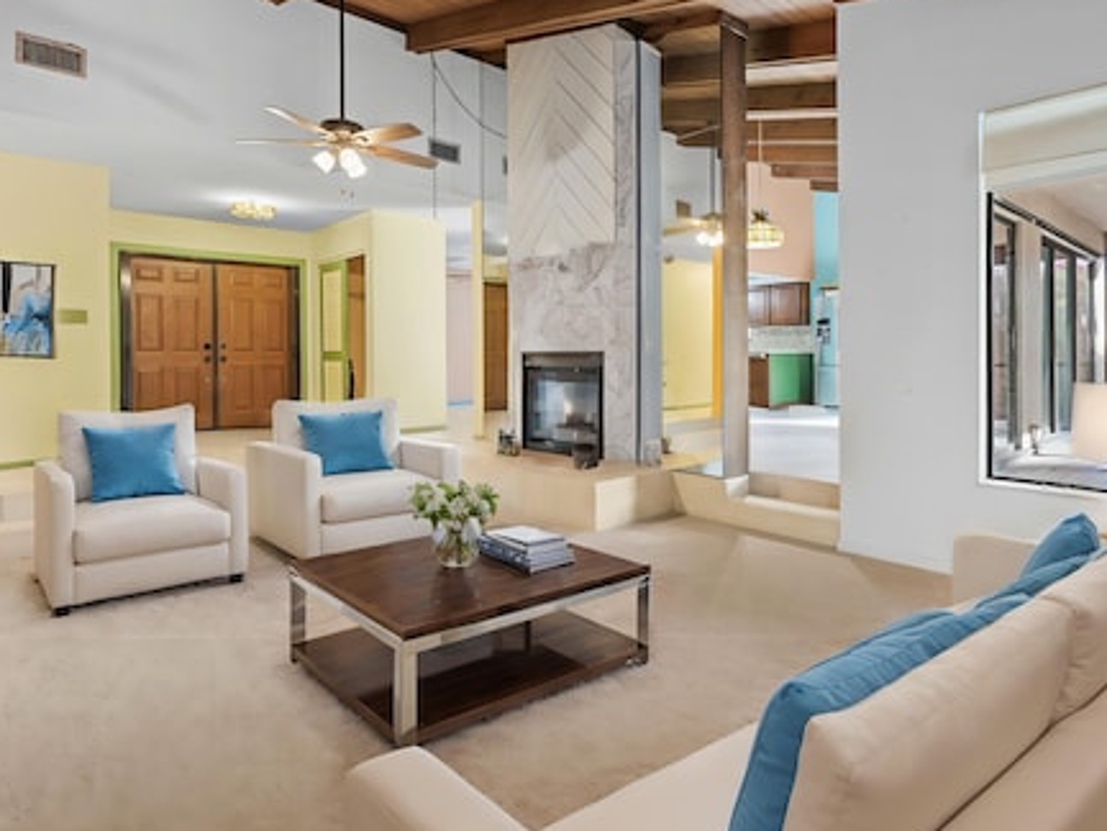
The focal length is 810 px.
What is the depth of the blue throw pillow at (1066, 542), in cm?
189.2
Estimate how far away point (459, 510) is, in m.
2.95
